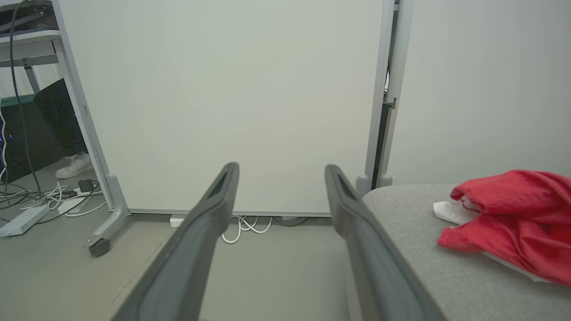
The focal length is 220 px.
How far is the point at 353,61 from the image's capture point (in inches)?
24.82

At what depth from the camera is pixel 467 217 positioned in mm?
321

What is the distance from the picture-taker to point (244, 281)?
679mm

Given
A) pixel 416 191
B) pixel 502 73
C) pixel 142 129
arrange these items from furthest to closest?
pixel 142 129 > pixel 502 73 > pixel 416 191

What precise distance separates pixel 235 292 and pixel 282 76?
0.663m

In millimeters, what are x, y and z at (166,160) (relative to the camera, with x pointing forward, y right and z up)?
(812, -434, -1)

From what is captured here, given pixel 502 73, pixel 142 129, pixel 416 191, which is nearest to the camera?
pixel 416 191

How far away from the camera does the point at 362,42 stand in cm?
60.9

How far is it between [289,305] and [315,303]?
0.236ft

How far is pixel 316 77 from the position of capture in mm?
656

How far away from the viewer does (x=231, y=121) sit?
73.1 centimetres

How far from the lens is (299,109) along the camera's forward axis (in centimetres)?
69.8

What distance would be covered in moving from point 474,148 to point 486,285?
637 mm

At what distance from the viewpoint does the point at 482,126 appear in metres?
0.669

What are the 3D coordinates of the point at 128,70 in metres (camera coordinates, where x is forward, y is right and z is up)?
(0.692, -0.497, 0.291)

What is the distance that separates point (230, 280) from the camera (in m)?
0.683

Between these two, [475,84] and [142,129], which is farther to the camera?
[142,129]

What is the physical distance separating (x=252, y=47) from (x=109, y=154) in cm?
67.5

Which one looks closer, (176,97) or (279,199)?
(176,97)

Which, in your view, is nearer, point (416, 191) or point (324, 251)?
point (416, 191)

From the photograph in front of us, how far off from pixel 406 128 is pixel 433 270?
0.526 m

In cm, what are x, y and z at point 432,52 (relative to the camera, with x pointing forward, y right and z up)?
(60.3, 42.5, 30.6)

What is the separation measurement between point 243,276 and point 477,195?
65.5 cm
